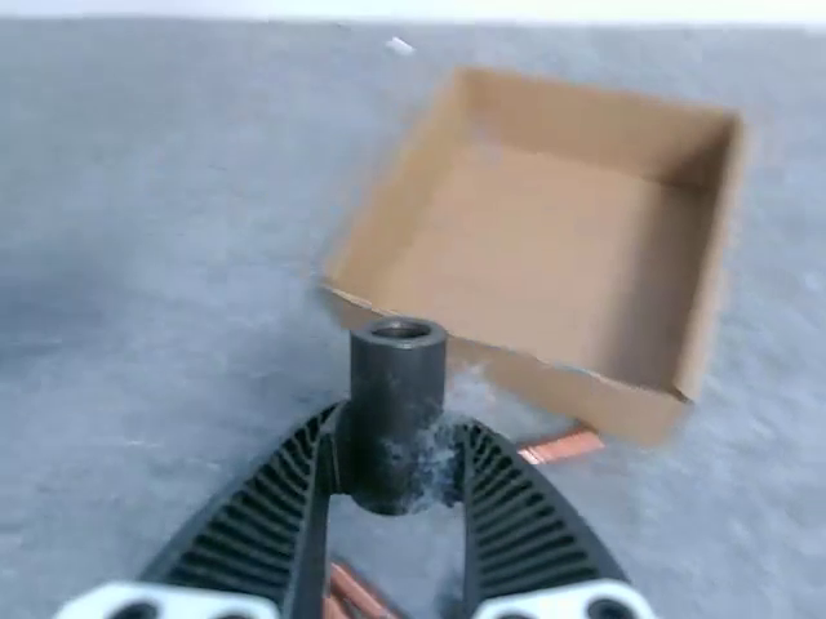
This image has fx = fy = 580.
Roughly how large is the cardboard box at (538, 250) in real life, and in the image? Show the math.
Actual span ≈ 15.4 cm
Edges: (356, 217), (720, 283)
Span in pixels = √((720 − 356)² + (283 − 217)²) = 370 px
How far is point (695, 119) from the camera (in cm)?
28.5
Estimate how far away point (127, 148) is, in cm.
40.1
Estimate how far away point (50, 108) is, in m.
0.441
